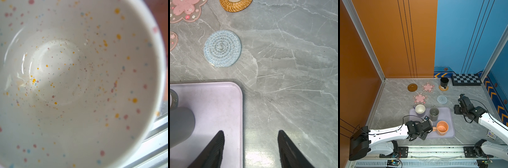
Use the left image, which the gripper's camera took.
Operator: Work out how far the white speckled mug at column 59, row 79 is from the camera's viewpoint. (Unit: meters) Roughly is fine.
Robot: 0.12 m
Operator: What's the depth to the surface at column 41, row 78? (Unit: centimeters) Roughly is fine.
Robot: 12 cm
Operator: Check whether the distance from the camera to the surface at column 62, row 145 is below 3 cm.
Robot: nope
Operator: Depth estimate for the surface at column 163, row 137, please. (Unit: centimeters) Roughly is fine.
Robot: 19 cm
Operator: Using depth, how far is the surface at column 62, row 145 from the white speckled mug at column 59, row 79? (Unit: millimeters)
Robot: 68 mm
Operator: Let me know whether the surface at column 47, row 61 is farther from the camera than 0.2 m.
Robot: nope
